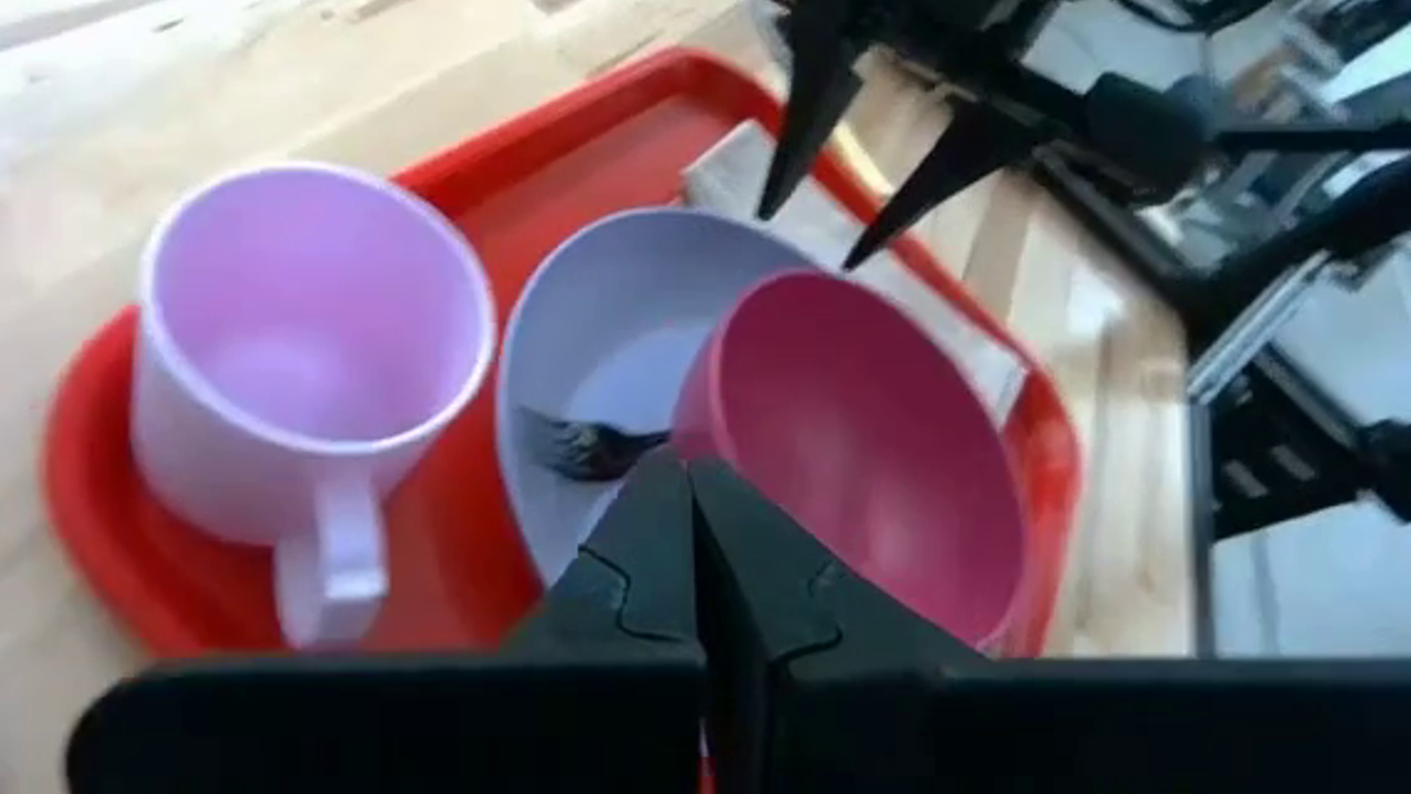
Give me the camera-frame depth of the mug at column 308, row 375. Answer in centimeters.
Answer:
About 27.4 centimeters.
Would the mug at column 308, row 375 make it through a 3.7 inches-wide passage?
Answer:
yes
